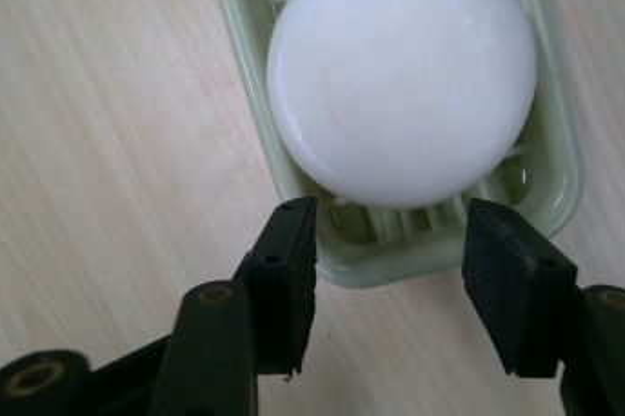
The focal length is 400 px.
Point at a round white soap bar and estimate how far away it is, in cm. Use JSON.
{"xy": [402, 75], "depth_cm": 8.9}
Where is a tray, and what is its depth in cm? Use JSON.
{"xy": [382, 247], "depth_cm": 12.5}
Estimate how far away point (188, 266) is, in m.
0.161
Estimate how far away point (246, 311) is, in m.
0.064
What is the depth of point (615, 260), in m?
0.139
